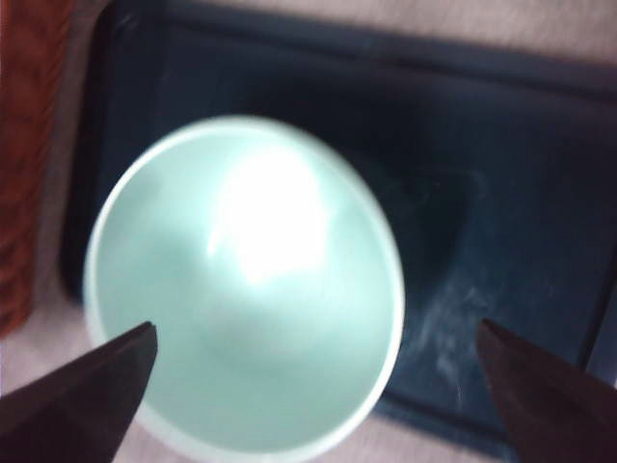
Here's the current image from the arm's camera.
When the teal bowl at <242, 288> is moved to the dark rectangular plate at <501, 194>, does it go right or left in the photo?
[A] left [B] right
B
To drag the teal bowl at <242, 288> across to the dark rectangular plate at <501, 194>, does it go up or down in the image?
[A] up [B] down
A
